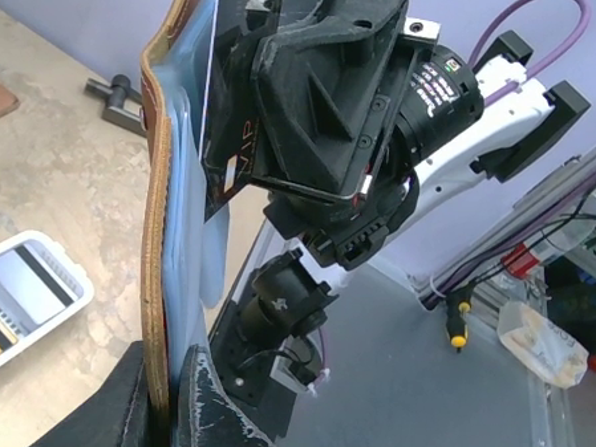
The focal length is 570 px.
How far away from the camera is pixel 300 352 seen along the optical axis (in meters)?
0.72

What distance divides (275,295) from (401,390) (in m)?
0.29

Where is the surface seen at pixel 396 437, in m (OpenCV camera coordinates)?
(0.124, 0.276, 0.748)

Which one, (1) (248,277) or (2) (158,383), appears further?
(1) (248,277)

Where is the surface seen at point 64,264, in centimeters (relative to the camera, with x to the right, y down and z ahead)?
(-25.1, 4.3, 58.0)

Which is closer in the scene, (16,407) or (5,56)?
(16,407)

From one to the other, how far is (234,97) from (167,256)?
7.9 centimetres

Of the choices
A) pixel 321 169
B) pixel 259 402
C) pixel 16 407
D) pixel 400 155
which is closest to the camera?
pixel 321 169

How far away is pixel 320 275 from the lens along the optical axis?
0.61 meters

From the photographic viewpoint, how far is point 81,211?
693 mm

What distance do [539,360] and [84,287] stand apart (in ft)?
2.46

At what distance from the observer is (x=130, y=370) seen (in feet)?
0.37

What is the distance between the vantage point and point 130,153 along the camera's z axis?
2.657ft

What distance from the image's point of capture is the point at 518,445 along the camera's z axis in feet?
2.88

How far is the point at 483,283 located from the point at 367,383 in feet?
1.28

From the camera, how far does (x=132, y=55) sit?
0.86m

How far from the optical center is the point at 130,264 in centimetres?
68.6

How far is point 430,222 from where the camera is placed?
3.054 ft

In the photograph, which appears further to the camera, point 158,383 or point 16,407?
point 16,407

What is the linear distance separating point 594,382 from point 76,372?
75.30 inches

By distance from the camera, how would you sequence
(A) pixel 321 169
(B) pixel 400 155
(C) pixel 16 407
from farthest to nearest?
(C) pixel 16 407
(B) pixel 400 155
(A) pixel 321 169

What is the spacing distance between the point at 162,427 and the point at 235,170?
0.10m

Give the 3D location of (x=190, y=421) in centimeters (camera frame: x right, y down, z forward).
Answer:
(-1.7, 3.2, 8.8)
